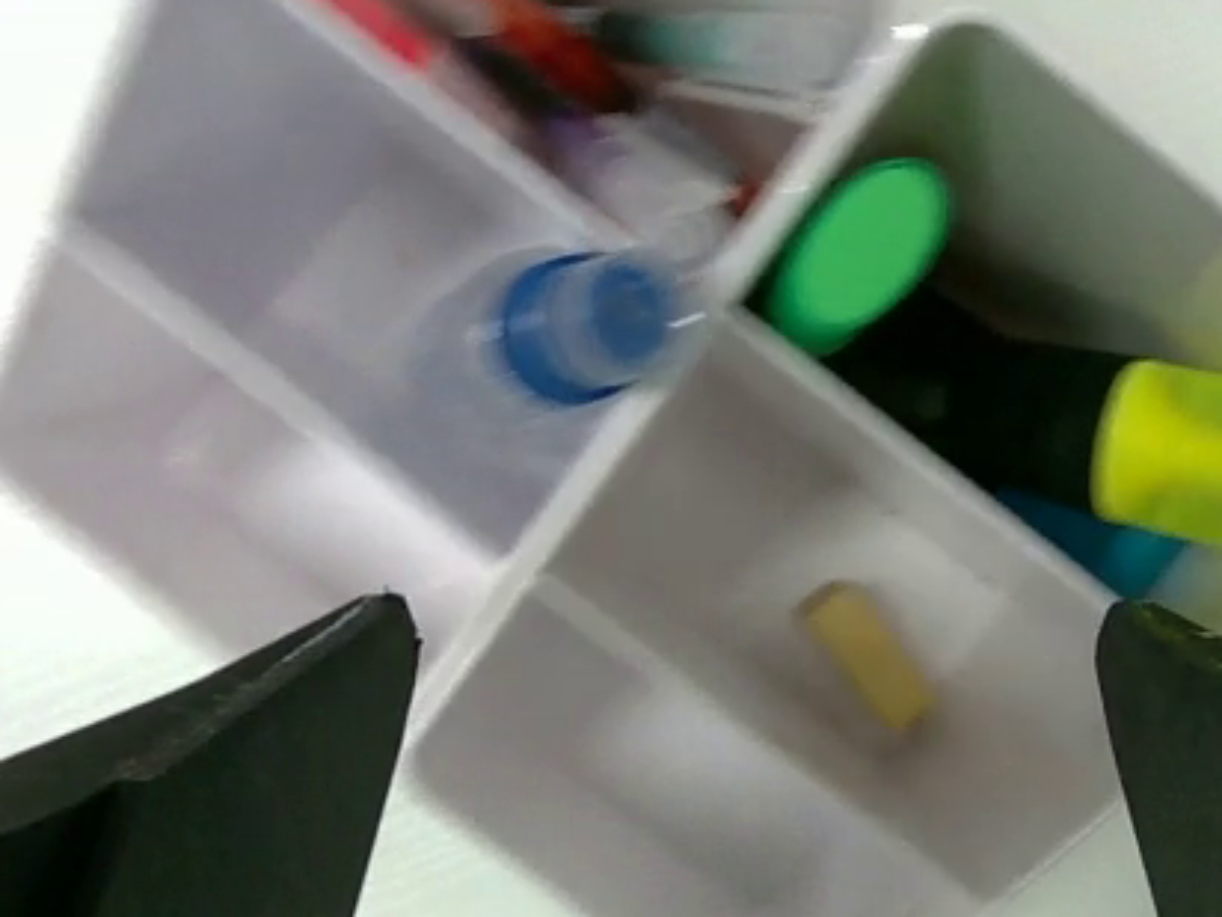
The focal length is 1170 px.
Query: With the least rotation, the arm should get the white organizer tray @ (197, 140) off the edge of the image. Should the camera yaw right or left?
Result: right
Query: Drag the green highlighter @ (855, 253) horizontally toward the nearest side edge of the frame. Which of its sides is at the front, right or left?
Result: right
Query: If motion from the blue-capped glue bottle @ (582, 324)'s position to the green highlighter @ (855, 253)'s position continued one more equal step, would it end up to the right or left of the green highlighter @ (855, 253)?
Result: right
